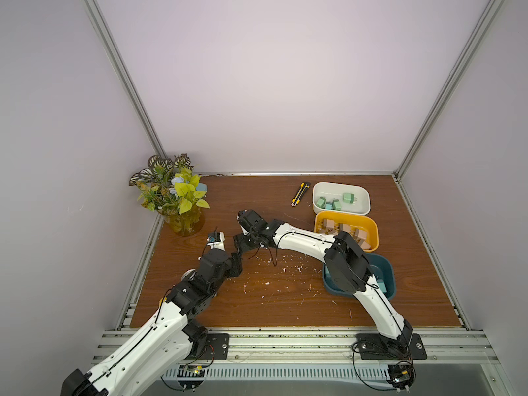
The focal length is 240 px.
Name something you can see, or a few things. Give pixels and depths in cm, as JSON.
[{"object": "artificial plant in amber vase", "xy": [178, 192], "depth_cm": 81.9}, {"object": "white storage box", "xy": [338, 197], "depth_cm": 111.1}]
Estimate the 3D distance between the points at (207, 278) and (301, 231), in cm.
27.2
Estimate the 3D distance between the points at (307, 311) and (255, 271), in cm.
23.0
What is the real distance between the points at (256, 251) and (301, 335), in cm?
31.7
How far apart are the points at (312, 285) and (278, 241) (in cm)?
30.7
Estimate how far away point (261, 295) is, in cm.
84.5
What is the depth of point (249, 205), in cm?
110.8
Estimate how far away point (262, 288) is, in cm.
86.8
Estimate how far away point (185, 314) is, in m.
0.53
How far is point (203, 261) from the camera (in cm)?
59.1
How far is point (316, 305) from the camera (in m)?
0.83
